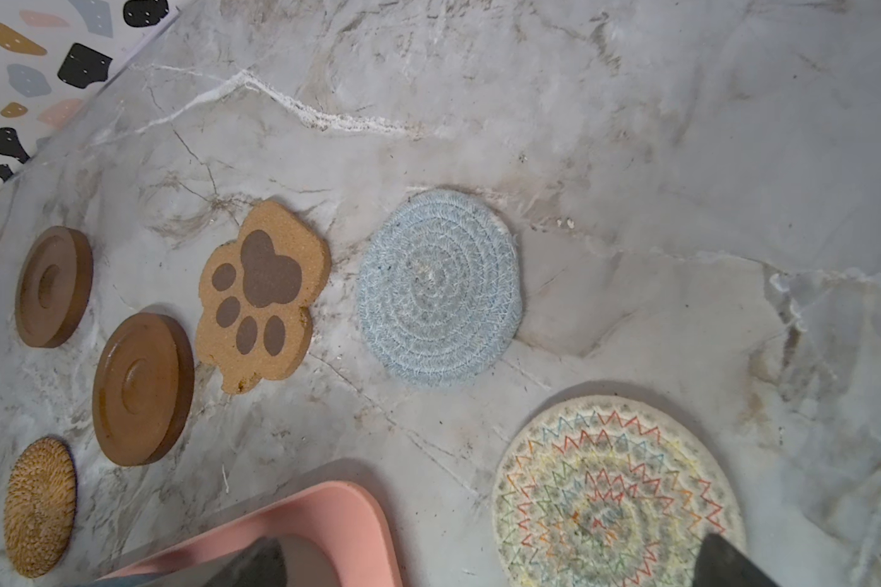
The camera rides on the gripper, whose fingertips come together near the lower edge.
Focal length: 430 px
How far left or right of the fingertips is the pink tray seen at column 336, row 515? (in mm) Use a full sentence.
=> The lateral move that lines the hand up with the pink tray seen at column 336, row 515 is 89 mm left.
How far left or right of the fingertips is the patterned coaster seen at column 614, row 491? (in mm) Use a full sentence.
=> The lateral move that lines the hand up with the patterned coaster seen at column 614, row 491 is 54 mm right.
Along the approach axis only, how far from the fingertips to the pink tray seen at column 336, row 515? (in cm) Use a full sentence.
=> In the gripper's forward direction, the gap from the tips to the pink tray seen at column 336, row 515 measures 10.7 cm.
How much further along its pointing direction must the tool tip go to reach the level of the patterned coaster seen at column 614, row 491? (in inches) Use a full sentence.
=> Moving straight along its axis, the tool tip reaches the level of the patterned coaster seen at column 614, row 491 after 2.9 in.
